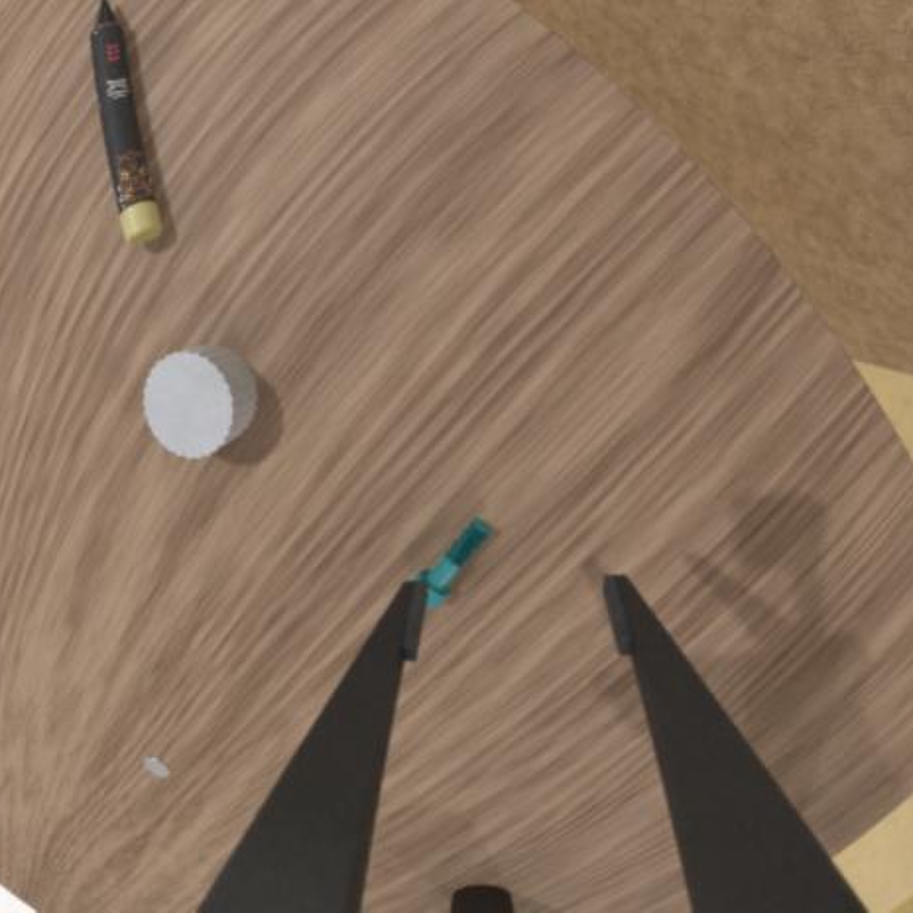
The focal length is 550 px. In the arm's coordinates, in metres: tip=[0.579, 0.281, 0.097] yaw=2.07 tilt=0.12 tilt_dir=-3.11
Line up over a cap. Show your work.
Cap: pixel (199, 400)
Going straight down, the gripper lands at: (496, 444)
Gap right in the picture ≈ -0.116 m
Gap up in the picture ≈ 0.030 m
Picture right, in the arm's axes = (cos(yaw), sin(yaw)) = (cos(2.07), sin(2.07)) = (-0.479, 0.878)
Picture up, in the arm's axes = (-sin(yaw), cos(yaw)) = (-0.878, -0.479)
Move = gap right · picture right + gap up · picture up = -0.116 · (-0.479, 0.878) + 0.030 · (-0.878, -0.479) = (0.029, -0.116) m
New position = tip + move = (0.579, 0.281) + (0.029, -0.116) = (0.608, 0.165) m
Length of the move = √(0.029² + (-0.116)²) = 0.120 m
Lined up before the move (within 0.02 m)? 0.120 ≥ 0.02, so no
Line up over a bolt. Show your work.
Bolt: pixel (453, 561)
Going straight down, the gripper lands at: (496, 444)
Gap right in the picture ≈ -0.021 m
Gap up in the picture ≈ -0.047 m
Picture right, in the arm's axes = (cos(yaw), sin(yaw)) = (cos(2.07), sin(2.07)) = (-0.479, 0.878)
Picture up, in the arm's axes = (-sin(yaw), cos(yaw)) = (-0.878, -0.479)
Move = gap right · picture right + gap up · picture up = -0.021 · (-0.479, 0.878) + (-0.047) · (-0.878, -0.479) = (0.051, 0.004) m
New position = tip + move = (0.579, 0.281) + (0.051, 0.004) = (0.630, 0.285) m
Length of the move = √(0.051² + 0.004²) = 0.051 m
Lined up before the move (within 0.02 m)? 0.051 ≥ 0.02, so no
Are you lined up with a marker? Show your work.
Marker: pixel (122, 128)
Going straight down, the gripper lands at: (496, 444)
Gap right in the picture ≈ -0.156 m
Gap up in the picture ≈ 0.149 m
Picture right, in the arm's axes = (cos(yaw), sin(yaw)) = (cos(2.07), sin(2.07)) = (-0.479, 0.878)
Picture up, in the arm's axes = (-sin(yaw), cos(yaw)) = (-0.878, -0.479)
Move = gap right · picture right + gap up · picture up = -0.156 · (-0.479, 0.878) + 0.149 · (-0.878, -0.479) = (-0.056, -0.208) m
New position = tip + move = (0.579, 0.281) + (-0.056, -0.208) = (0.523, 0.073) m
Length of the move = √((-0.056)² + (-0.208)²) = 0.215 m
Lined up (within 0.02 m)? 0.215 ≥ 0.02, so no
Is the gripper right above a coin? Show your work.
Coin: pixel (156, 766)
Going straight down, the gripper lands at: (496, 444)
Gap right in the picture ≈ -0.239 m
Gap up in the picture ≈ -0.215 m
Picture right, in the arm's axes = (cos(yaw), sin(yaw)) = (cos(2.07), sin(2.07)) = (-0.479, 0.878)
Picture up, in the arm's axes = (-sin(yaw), cos(yaw)) = (-0.878, -0.479)
Move = gap right · picture right + gap up · picture up = -0.239 · (-0.479, 0.878) + (-0.215) · (-0.878, -0.479) = (0.303, -0.107) m
New position = tip + move = (0.579, 0.281) + (0.303, -0.107) = (0.882, 0.174) m
Length of the move = √(0.303² + (-0.107)²) = 0.321 m
Lined up (within 0.02 m)? 0.321 ≥ 0.02, so no
